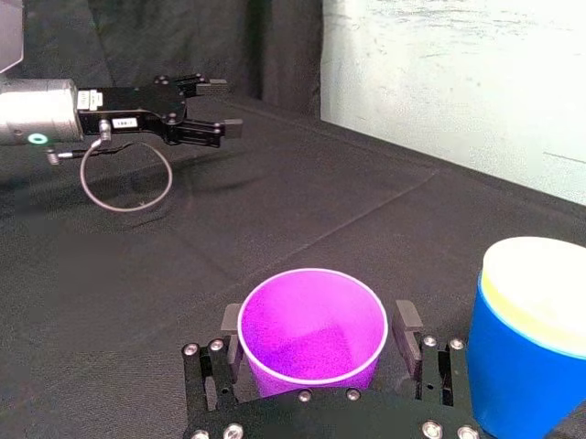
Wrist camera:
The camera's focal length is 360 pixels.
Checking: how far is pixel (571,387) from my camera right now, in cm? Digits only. 14
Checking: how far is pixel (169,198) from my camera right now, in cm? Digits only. 42
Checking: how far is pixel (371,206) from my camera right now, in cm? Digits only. 39
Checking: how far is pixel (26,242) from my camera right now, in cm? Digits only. 35
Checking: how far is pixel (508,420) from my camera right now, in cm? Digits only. 17
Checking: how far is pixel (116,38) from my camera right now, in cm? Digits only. 67
